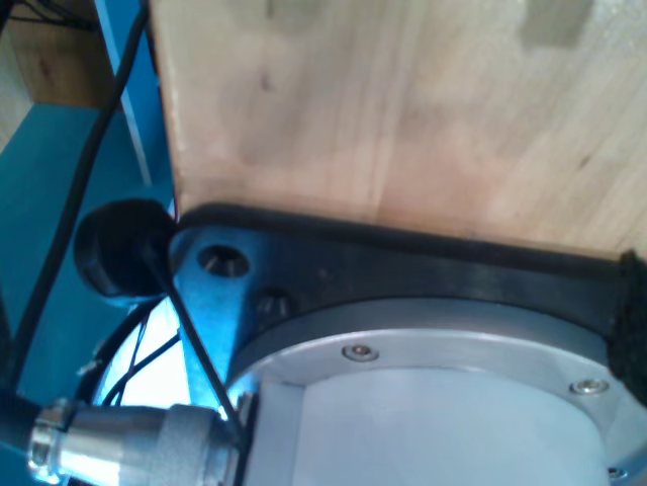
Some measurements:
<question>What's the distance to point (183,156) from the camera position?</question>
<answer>0.115 meters</answer>
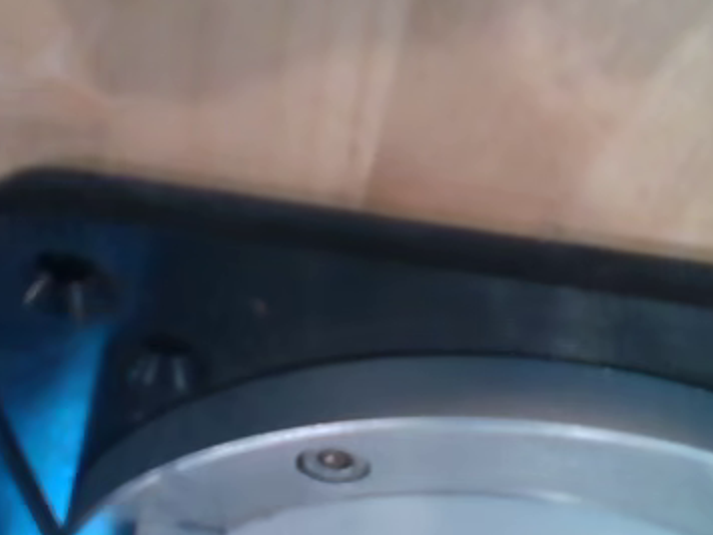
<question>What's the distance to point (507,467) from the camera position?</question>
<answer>0.134 meters</answer>
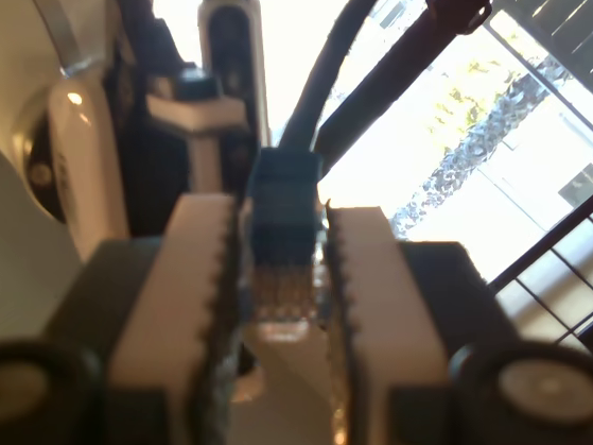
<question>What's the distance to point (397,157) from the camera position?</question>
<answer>3.038 meters</answer>
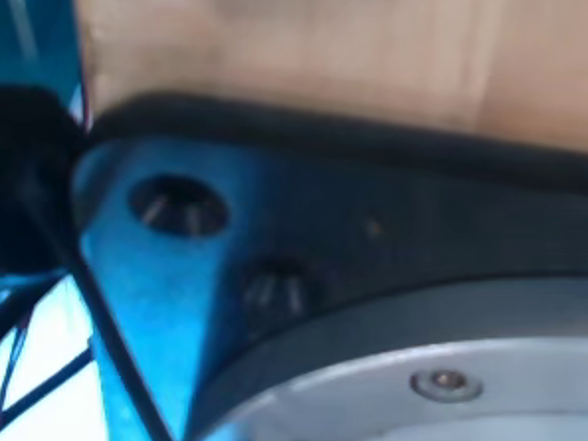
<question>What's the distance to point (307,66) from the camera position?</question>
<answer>0.118 meters</answer>
